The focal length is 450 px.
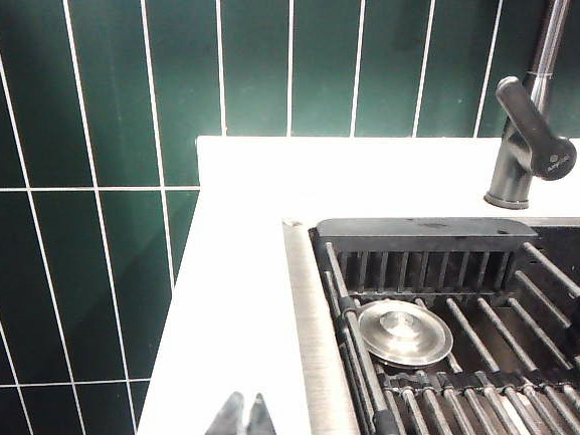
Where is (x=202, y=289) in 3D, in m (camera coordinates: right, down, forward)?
(-0.065, 0.054, 0.341)

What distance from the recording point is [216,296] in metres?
0.332

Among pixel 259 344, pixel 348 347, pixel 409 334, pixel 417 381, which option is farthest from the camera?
pixel 409 334

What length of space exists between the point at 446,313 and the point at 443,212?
0.365 ft

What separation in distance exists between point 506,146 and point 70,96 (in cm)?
47.9

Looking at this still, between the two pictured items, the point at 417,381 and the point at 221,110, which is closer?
the point at 417,381

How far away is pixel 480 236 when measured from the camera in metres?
0.432

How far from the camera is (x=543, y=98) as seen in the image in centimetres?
46.6

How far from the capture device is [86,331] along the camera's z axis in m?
0.639

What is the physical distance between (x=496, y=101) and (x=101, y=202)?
1.627ft

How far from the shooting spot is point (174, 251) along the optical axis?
59.9 centimetres

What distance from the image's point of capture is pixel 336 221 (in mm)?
452

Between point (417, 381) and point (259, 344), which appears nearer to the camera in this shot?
point (259, 344)

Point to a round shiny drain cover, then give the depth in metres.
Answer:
(404,332), 0.383 metres

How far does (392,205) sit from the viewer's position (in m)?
0.510

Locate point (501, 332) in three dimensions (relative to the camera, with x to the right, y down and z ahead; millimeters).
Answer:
(194, 105, 419)

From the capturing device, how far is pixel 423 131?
0.562m

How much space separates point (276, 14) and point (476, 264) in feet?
1.096
